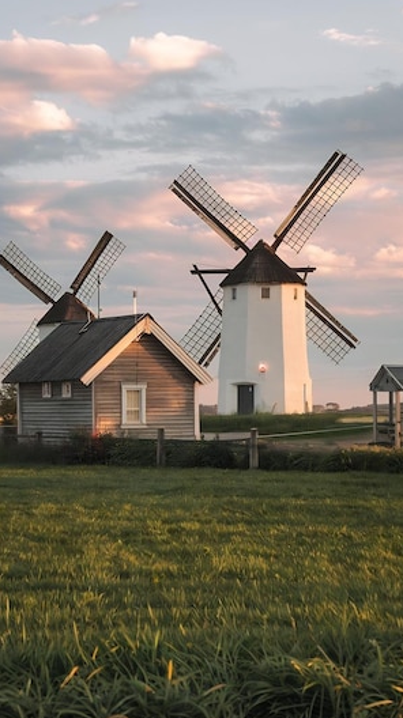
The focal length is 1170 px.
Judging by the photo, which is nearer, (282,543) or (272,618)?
(272,618)

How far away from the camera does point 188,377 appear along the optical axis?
47332 millimetres

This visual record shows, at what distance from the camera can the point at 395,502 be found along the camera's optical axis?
23133mm

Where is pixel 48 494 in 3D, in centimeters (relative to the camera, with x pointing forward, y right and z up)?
(2502, -326, -289)

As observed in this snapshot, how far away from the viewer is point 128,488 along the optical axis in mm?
26970

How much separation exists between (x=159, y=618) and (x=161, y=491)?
15857 mm

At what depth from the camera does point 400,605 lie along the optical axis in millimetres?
10722

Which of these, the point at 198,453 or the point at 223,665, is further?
the point at 198,453

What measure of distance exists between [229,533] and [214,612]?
273 inches

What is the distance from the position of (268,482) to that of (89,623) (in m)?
19.0

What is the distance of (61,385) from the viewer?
4742 centimetres

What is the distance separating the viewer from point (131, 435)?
148ft

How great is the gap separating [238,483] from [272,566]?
46.5ft

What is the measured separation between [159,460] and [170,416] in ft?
32.5

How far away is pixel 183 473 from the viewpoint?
3272 cm

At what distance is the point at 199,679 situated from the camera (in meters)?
6.80

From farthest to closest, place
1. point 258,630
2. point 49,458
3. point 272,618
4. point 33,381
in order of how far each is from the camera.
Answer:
1. point 33,381
2. point 49,458
3. point 272,618
4. point 258,630

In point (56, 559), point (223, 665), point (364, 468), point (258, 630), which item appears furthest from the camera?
point (364, 468)

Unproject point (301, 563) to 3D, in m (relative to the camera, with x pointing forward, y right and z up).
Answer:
(14.10, 1.20, -2.45)

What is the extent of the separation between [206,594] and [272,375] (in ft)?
167

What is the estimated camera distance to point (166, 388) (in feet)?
153

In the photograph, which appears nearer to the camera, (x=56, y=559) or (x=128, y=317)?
(x=56, y=559)

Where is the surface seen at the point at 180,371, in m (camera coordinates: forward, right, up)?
(47.08, -0.85, -0.52)
